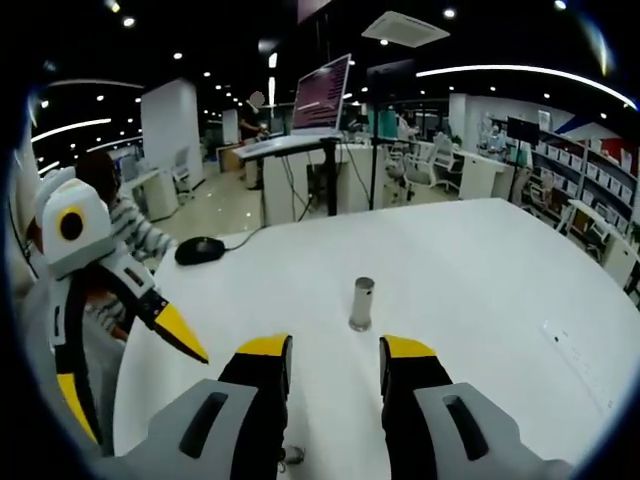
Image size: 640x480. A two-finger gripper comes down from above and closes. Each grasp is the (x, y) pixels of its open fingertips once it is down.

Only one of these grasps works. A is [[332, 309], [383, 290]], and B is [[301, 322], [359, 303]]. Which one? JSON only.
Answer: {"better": "A", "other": "finger_hits_object"}

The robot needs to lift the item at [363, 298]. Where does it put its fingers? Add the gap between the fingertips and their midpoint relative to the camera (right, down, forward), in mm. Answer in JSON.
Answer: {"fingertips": [[344, 320], [375, 288]], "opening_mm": 60, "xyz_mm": [33, 63, 218]}

